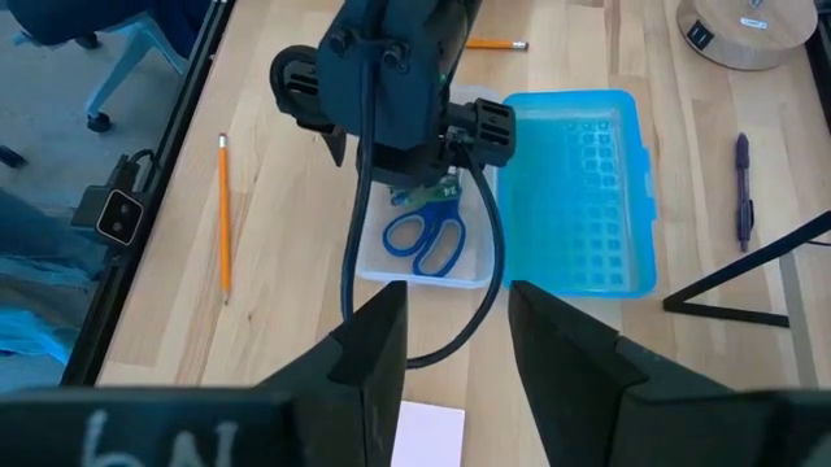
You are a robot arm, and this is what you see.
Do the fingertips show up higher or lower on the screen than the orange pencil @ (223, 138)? Lower.
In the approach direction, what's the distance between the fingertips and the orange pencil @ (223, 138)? 14.9 inches.
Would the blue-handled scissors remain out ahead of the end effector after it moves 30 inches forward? No.
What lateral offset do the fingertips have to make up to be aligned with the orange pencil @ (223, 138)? 8.6 inches left.
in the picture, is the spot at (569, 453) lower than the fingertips Yes.
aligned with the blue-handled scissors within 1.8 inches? No.
